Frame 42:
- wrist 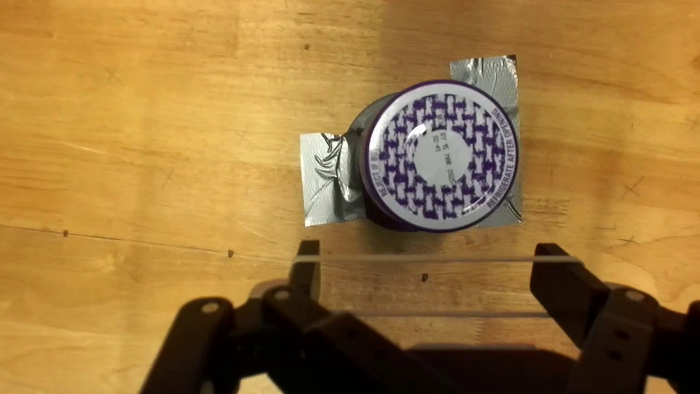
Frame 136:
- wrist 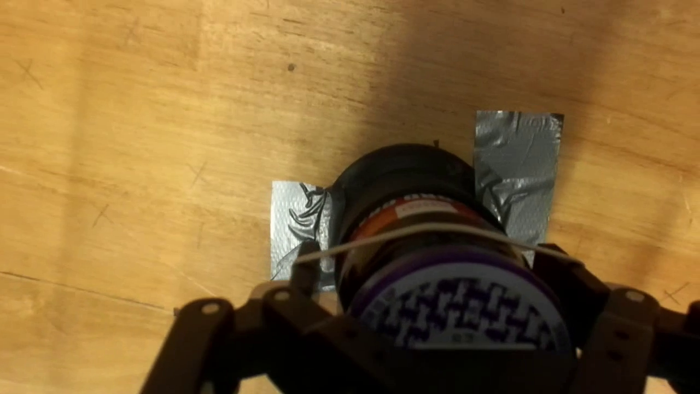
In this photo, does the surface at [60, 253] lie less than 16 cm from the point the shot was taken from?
no
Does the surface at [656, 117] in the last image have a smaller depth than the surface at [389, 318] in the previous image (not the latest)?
yes
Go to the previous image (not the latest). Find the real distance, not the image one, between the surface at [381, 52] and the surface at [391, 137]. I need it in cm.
approx. 15.4 cm
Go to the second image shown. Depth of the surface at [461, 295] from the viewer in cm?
approx. 11.0 cm
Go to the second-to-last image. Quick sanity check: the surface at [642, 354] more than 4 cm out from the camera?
yes
